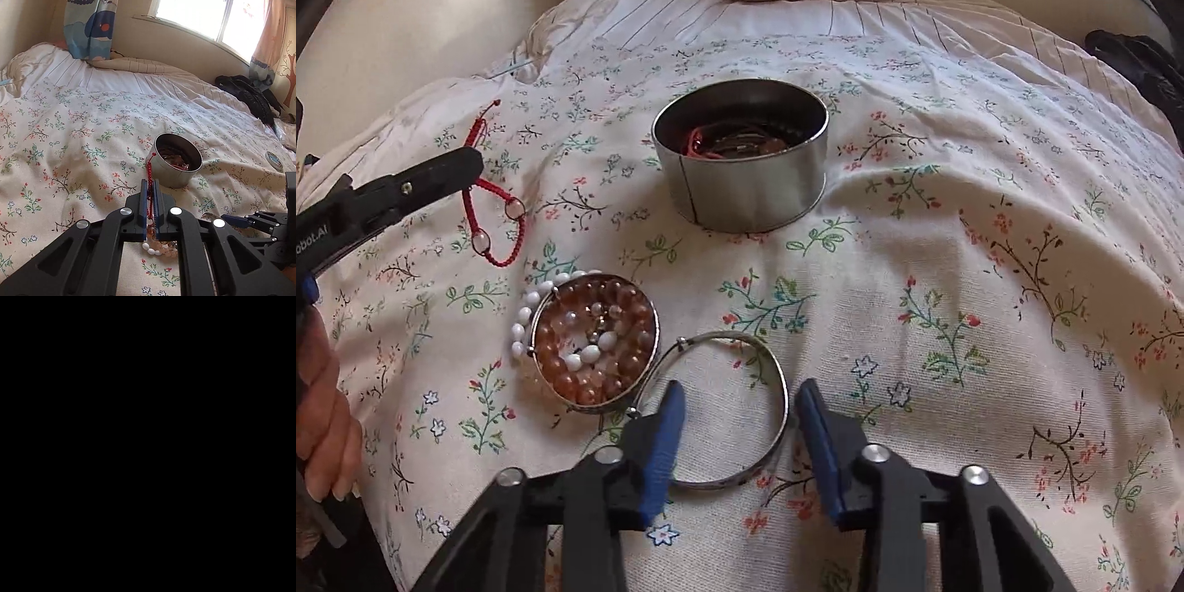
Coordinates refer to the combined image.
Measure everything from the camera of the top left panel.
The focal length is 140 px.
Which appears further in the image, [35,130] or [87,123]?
[87,123]

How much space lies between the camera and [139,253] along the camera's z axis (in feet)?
0.46

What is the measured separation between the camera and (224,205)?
0.22 m

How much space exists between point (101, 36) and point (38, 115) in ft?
2.27

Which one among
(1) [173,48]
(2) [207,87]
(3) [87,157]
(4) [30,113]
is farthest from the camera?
(1) [173,48]

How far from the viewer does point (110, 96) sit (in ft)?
1.51

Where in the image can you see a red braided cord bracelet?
[150, 173]

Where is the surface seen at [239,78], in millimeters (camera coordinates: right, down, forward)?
(788, -600, 902)

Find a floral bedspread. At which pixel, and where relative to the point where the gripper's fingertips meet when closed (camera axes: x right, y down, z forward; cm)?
(57,141), offset (-18.8, -4.9, 12.1)

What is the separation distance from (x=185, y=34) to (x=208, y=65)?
33.6 centimetres

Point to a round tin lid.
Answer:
(274,160)

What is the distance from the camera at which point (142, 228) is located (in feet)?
0.22

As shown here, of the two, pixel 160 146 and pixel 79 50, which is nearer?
pixel 160 146

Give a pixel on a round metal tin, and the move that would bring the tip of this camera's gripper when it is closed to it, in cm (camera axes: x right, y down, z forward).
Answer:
(177, 161), offset (6.0, -0.7, 15.0)

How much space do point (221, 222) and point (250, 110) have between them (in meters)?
1.04

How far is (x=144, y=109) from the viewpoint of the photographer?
0.43 metres

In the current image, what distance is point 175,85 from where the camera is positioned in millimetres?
691

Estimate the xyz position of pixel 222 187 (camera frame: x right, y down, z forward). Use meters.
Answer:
(0.157, 0.082, 0.256)

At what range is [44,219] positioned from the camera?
13.3 cm

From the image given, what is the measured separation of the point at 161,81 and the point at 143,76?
0.335ft

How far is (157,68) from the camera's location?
0.79 metres
